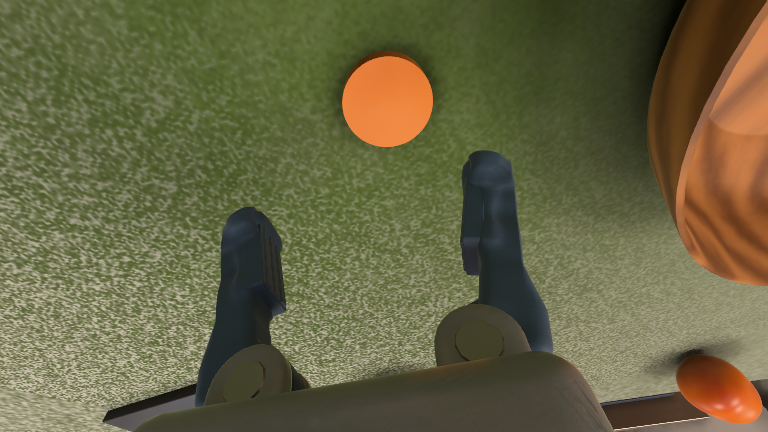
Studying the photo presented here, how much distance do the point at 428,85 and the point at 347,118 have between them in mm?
53

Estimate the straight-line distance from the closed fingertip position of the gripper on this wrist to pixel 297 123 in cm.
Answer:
12.1

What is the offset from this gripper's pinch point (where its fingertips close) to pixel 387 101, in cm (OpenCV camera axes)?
(0.9, -6.5, 7.3)

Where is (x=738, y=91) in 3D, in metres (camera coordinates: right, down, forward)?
(0.235, -0.083, 0.211)

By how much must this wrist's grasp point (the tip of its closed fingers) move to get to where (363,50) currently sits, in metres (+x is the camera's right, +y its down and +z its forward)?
(-0.005, -0.093, 0.067)

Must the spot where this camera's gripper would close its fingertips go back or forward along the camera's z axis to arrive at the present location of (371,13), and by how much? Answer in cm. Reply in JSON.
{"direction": "forward", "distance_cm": 5.5}

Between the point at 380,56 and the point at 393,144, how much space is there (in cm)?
5.5

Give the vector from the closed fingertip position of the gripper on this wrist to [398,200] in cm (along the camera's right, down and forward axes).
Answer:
(1.9, -0.7, 13.9)

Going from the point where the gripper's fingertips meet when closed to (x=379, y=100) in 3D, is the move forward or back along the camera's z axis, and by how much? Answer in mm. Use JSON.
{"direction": "forward", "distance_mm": 72}

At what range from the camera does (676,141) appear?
0.491ft

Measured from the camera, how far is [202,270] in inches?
11.83

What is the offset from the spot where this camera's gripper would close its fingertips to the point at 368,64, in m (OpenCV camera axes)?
(-0.002, -0.081, 0.059)

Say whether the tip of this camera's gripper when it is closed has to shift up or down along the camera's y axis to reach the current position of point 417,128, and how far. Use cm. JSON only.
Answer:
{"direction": "up", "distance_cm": 5.2}

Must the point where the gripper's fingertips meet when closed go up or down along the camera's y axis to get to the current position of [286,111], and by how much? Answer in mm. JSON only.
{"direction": "up", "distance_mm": 63}

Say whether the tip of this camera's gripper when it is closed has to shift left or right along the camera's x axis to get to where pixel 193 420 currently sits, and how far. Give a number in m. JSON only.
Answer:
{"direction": "left", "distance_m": 0.022}

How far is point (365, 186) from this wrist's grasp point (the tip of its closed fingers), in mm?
130

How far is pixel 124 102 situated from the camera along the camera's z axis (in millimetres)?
201

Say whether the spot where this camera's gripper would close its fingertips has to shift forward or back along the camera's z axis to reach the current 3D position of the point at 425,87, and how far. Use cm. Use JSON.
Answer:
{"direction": "forward", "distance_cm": 6.9}

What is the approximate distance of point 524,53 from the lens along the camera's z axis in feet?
0.642

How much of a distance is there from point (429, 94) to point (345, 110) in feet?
0.172
